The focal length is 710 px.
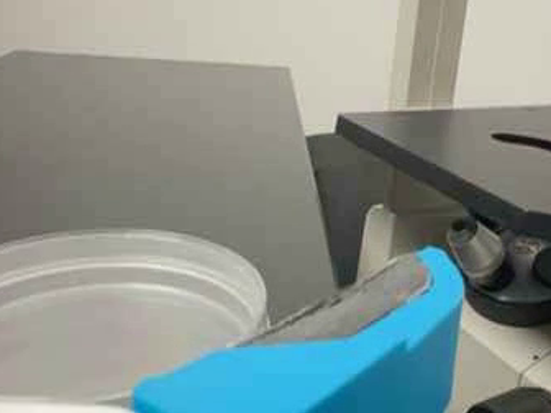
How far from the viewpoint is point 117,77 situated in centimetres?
59.2

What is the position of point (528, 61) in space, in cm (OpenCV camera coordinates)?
(34.6, -19.9, 93.9)

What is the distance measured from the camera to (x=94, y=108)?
0.49 meters

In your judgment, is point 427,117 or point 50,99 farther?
point 50,99

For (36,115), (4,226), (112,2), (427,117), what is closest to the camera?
(4,226)

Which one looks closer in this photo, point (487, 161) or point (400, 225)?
point (487, 161)

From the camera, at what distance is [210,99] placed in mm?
535

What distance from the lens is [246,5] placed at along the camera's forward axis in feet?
3.28

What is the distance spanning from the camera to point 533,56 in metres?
0.93

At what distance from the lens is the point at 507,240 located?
1.229 ft

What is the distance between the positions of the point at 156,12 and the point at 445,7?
633mm

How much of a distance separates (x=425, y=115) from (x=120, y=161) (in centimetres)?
17.6

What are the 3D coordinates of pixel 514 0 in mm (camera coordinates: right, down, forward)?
(320, -277, 922)

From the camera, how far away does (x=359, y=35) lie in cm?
101.6

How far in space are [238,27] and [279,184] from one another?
697 millimetres

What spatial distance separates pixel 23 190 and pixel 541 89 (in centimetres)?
75.1

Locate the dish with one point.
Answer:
(79,313)

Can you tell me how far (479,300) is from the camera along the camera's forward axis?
0.37m
